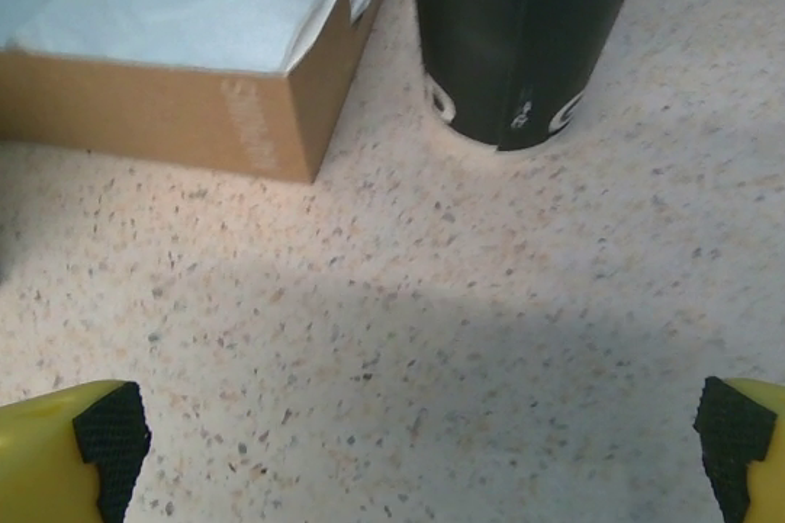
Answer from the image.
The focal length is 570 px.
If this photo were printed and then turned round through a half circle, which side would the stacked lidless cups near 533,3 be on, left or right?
Left
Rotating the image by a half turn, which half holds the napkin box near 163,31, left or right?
Right
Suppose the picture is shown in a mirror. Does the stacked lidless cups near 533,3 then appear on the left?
Yes
